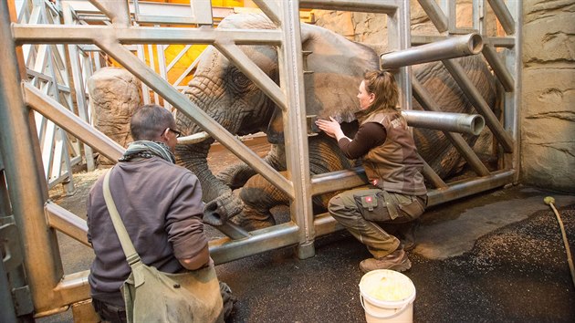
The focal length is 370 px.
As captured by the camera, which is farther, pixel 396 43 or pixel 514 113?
pixel 514 113

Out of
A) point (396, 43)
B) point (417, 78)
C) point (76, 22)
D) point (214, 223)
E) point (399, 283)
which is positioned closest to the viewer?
point (399, 283)

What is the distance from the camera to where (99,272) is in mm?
1763

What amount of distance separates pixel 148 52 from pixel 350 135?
10.6m

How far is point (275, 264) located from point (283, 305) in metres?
0.58

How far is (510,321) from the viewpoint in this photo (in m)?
2.02

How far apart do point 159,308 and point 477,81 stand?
412 centimetres

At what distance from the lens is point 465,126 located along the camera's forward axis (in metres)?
2.15

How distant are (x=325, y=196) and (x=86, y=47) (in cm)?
833

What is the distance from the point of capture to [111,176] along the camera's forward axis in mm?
1653

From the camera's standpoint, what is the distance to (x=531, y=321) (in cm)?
201

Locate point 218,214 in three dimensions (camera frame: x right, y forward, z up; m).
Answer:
(-0.45, 2.39, -0.35)

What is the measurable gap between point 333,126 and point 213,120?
0.95m

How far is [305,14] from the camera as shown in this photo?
1083 cm

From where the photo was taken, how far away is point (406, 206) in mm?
2596

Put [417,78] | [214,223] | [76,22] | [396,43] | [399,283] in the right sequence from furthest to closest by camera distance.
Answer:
[76,22], [417,78], [396,43], [214,223], [399,283]

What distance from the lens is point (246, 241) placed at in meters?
2.64

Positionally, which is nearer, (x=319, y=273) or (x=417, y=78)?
(x=319, y=273)

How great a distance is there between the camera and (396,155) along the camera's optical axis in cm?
255

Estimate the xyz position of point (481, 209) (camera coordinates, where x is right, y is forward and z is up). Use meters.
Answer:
(2.04, 3.83, -0.50)

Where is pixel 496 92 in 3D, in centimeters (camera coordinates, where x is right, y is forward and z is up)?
(263, 458, 86)

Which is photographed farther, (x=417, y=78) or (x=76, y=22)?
(x=76, y=22)

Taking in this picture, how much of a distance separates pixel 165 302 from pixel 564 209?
3899 mm
